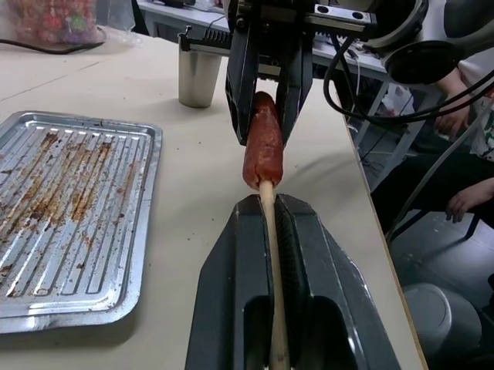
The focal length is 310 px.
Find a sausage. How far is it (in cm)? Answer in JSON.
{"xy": [263, 159], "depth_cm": 10.9}
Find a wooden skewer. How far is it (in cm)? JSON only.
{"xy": [279, 354], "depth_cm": 6.6}
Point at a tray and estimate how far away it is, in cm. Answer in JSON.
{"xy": [78, 175], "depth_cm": 24.9}
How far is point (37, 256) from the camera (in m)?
0.182
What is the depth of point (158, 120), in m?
0.365
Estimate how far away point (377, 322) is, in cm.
5.8
